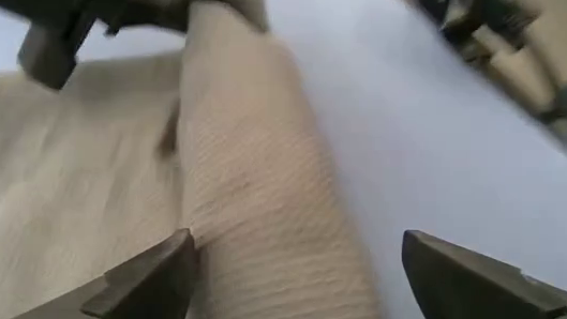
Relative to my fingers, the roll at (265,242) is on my left.
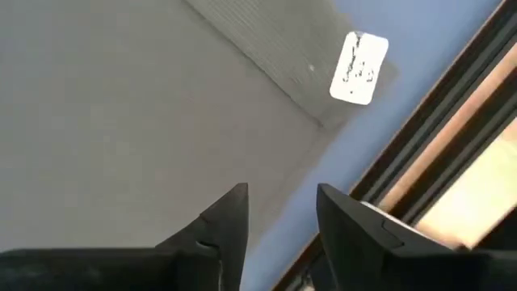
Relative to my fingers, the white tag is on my right.
